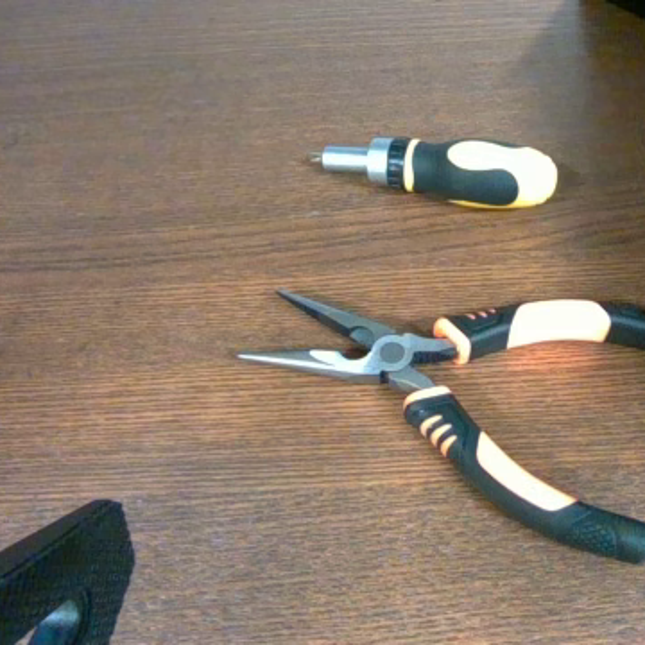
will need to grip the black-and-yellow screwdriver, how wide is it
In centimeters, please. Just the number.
2.4
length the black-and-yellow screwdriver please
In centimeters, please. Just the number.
11.6
